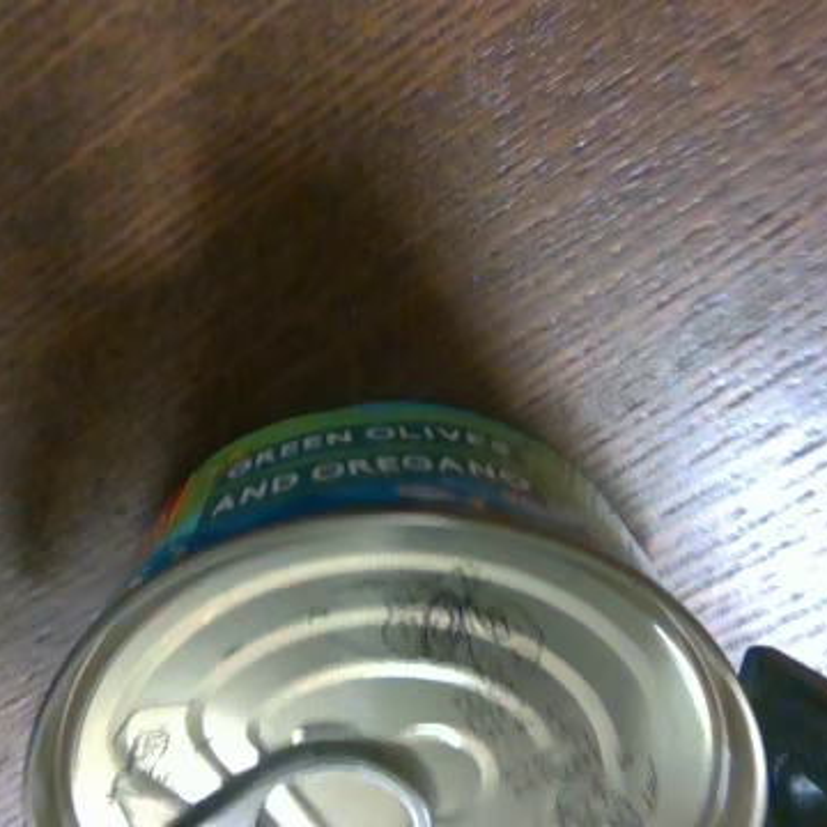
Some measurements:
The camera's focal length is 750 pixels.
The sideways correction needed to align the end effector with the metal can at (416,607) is 0.6 cm right.
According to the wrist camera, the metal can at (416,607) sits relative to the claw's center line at 2.5 cm up.
